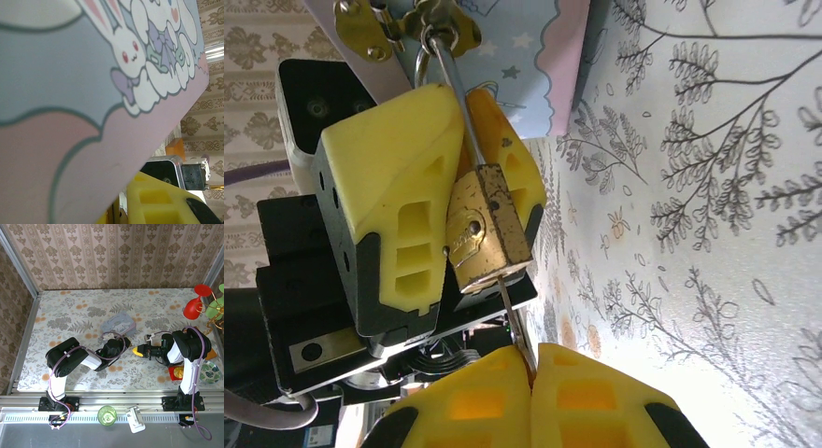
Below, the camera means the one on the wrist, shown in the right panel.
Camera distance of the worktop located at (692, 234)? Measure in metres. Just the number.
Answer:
0.089
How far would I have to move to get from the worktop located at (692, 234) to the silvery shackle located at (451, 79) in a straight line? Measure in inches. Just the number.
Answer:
2.8
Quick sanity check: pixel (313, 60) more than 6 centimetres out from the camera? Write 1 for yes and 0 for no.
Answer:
1
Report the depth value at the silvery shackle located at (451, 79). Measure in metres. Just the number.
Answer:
0.093
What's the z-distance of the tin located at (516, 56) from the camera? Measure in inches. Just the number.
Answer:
4.9
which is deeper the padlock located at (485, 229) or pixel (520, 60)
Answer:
pixel (520, 60)
